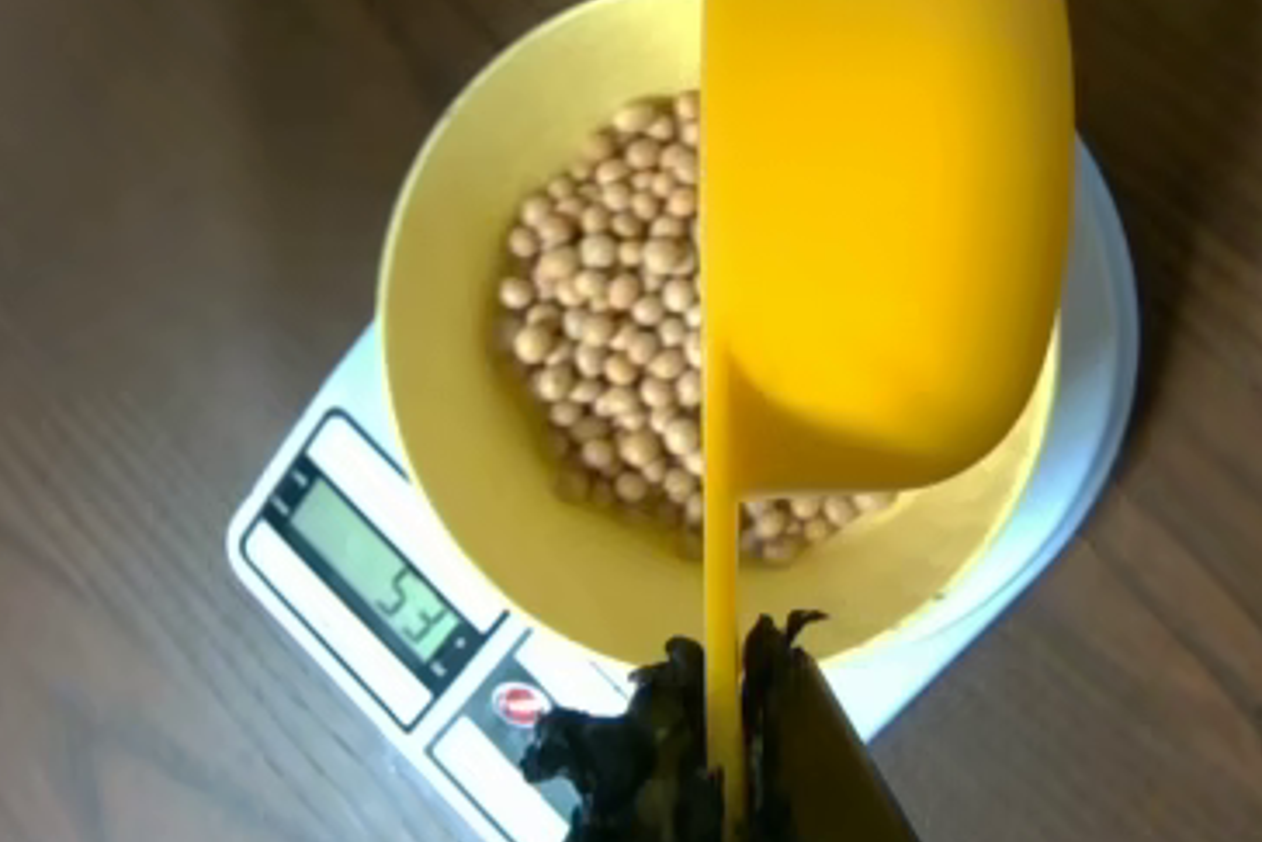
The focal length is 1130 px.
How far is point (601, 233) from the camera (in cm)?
22.3
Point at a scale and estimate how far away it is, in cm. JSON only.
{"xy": [448, 667], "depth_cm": 27.7}
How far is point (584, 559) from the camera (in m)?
0.22
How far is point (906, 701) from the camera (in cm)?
26.5
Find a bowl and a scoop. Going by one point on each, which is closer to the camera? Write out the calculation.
Bowl: pixel (594, 573), depth ≈ 21.4 cm
Scoop: pixel (889, 102), depth ≈ 8.5 cm
Compare the depths: 8.5 < 21.4
Answer: scoop
